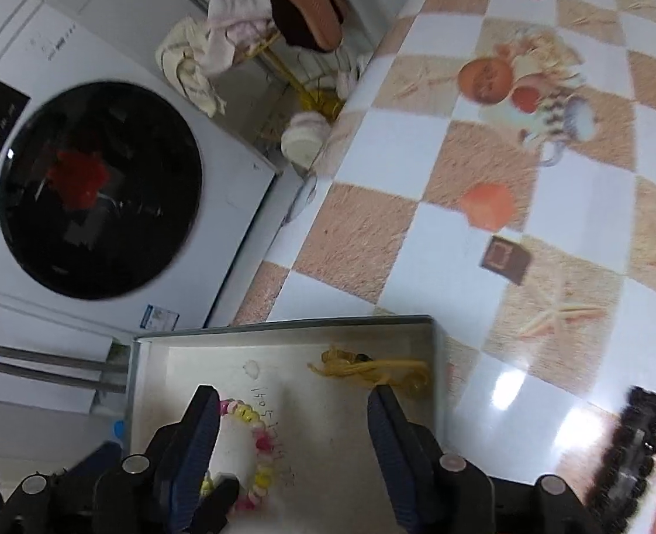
- the yellow stringy trinket at (371,369) or the spot at (71,141) in front: yellow stringy trinket at (371,369)
- far object the washing machine at (97,191) vs the spot at (487,53): washing machine at (97,191)
- the checkered tablecloth at (476,139) observed depth (mm): 201
- the spot at (109,348) or the spot at (304,440) in front: spot at (304,440)
- the spot at (52,333) distance from viewpoint (mm): 628
- the spot at (293,340) distance from lens (mm): 198
- the spot at (389,288) camera range (mm): 196
- the checkered tablecloth at (476,139) distance from the yellow stringy trinket at (371,369) (mm): 151
